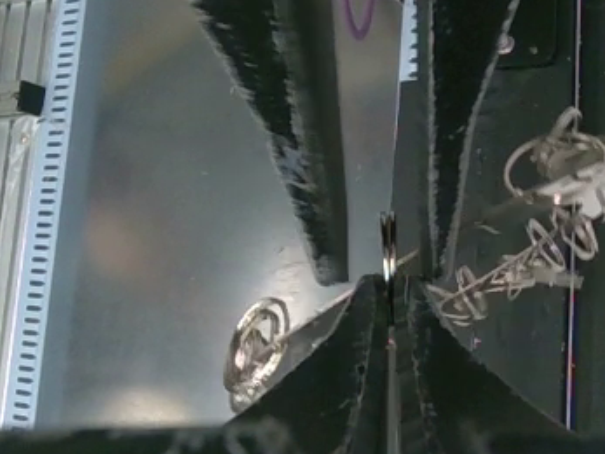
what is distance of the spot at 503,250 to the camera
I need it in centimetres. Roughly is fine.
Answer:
approx. 49cm
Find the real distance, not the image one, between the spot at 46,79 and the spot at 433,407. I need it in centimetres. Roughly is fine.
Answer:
approx. 74cm
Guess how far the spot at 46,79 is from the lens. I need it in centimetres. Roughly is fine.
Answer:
approx. 76cm
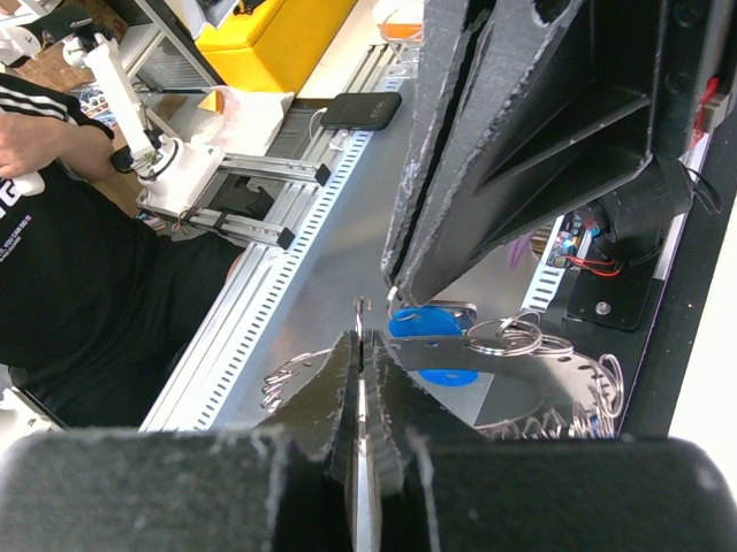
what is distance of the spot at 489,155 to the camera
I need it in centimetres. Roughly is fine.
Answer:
approx. 12cm
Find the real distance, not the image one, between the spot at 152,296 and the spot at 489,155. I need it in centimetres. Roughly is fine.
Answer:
approx. 98cm
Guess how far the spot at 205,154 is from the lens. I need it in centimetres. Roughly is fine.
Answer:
approx. 94cm
